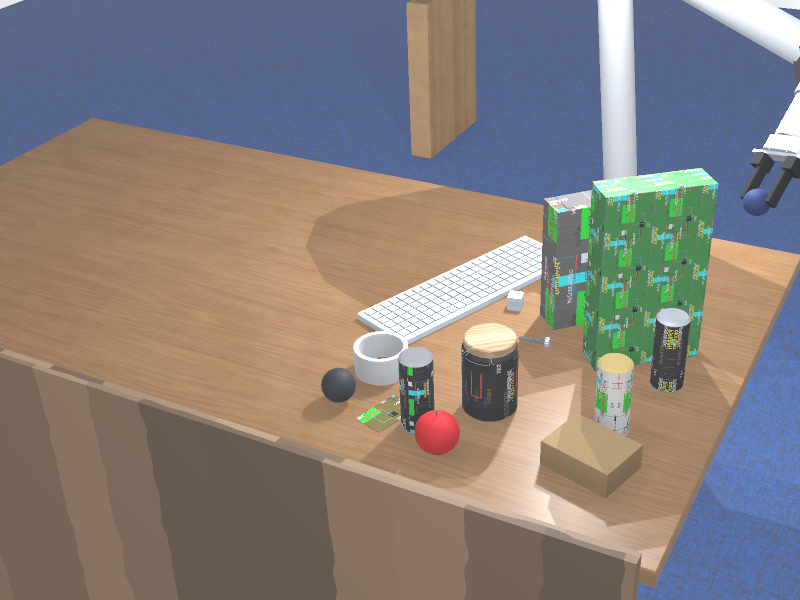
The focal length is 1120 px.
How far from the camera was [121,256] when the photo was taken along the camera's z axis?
2.283 m

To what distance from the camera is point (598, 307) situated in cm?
181.2

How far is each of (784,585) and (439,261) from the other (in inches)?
40.28

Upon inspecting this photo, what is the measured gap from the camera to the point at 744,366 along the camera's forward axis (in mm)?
1872

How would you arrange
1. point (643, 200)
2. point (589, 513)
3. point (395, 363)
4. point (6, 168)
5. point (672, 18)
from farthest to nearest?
point (672, 18), point (6, 168), point (395, 363), point (643, 200), point (589, 513)

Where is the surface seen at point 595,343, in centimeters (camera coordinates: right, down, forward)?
(32.3, 7.2, 185.1)

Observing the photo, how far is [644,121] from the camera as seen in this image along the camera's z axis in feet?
15.027

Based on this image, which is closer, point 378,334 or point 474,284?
point 378,334

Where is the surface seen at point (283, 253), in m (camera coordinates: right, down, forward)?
(-0.236, -0.094, 2.268)

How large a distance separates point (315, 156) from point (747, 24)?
272.2 centimetres

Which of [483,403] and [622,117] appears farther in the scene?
[622,117]

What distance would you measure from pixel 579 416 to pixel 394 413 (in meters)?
0.297

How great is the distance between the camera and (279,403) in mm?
1831

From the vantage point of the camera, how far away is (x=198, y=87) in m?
5.112

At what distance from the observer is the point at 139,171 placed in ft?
8.658

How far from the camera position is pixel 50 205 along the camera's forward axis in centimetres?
249.9

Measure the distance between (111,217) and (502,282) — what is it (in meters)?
0.897

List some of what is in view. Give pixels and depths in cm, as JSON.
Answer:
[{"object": "can", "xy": [415, 385], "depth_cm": 169.5}, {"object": "keyboard", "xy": [458, 291], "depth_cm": 208.2}]
